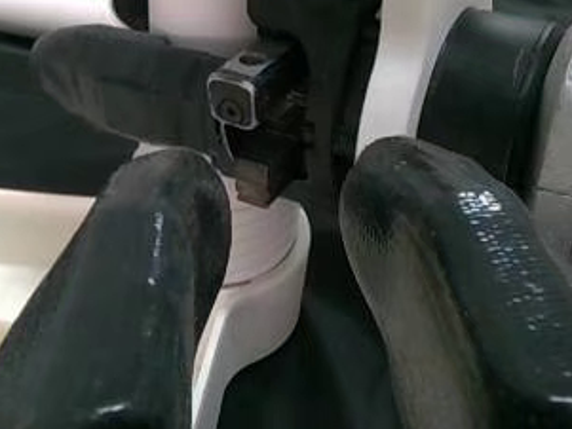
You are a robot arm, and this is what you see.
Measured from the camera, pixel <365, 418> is 236 mm away.
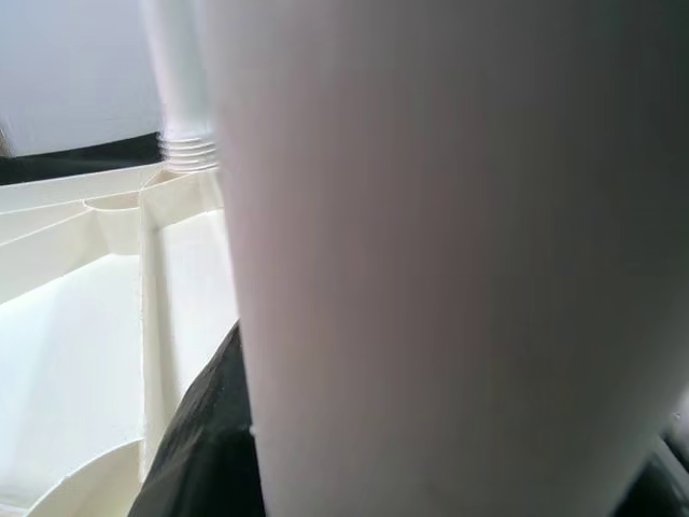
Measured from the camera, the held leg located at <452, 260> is 55 mm away.
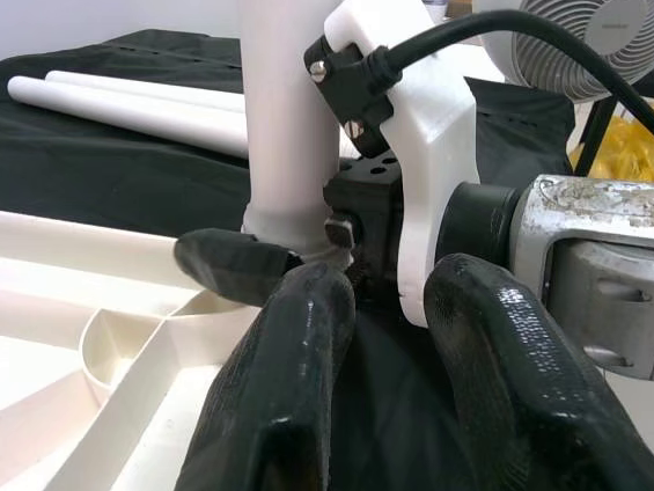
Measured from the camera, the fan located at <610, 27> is 389 mm away.
